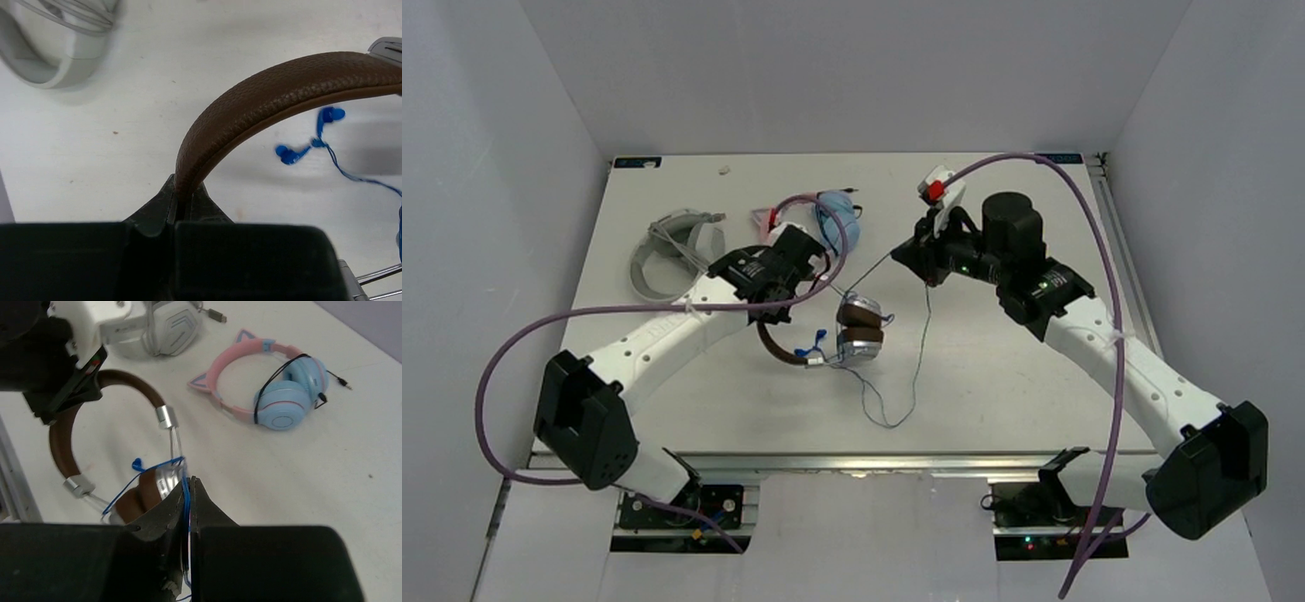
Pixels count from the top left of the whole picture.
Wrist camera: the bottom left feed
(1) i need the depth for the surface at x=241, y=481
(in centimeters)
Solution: About 40.8 cm from the camera.
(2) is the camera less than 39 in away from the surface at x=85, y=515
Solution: Yes.
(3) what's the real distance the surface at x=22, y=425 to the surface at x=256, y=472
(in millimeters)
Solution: I get 466 mm.
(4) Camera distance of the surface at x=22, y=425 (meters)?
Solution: Approximately 0.490 m.
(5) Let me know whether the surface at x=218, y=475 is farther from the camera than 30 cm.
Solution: Yes.
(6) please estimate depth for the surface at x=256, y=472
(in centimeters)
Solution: 41.2 cm or so.
